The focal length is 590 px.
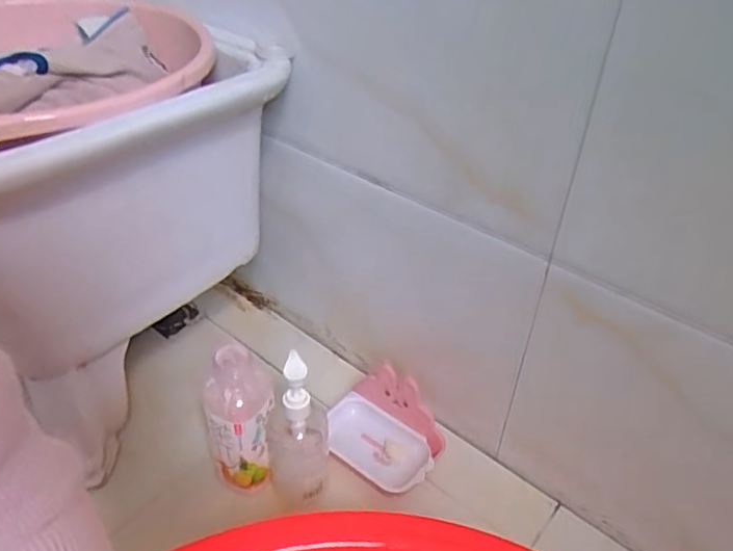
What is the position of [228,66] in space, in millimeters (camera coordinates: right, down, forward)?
(-152, -230, 646)

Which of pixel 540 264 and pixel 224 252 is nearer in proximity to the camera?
pixel 540 264

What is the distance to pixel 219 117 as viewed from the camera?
1.695 feet

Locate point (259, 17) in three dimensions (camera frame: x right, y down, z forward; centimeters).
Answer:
(-12.1, -29.2, 66.5)

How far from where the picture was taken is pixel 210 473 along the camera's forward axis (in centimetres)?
74.1

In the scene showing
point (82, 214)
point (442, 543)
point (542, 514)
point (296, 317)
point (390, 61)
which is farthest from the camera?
point (296, 317)

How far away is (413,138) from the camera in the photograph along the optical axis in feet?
1.807

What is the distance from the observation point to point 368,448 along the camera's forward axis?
70.9 centimetres

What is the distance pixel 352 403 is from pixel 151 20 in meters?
0.510

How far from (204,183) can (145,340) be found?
395 millimetres

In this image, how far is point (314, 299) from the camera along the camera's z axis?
82.4 cm

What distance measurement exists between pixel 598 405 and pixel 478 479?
201mm

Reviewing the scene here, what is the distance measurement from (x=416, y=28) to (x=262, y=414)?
0.392m

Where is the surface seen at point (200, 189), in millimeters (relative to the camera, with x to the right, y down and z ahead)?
(-155, -80, 549)

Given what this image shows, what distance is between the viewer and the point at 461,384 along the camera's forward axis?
2.277ft

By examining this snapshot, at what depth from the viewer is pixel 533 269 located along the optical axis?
53.9 cm

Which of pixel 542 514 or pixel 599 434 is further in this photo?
pixel 542 514

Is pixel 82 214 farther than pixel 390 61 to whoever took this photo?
No

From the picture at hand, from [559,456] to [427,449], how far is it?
147mm

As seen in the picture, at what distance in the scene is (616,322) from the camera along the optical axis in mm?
509

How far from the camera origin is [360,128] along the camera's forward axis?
606 millimetres

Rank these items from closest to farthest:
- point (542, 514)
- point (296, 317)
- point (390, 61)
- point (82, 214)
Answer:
point (82, 214), point (390, 61), point (542, 514), point (296, 317)

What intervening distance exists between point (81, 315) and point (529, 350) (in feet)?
1.472
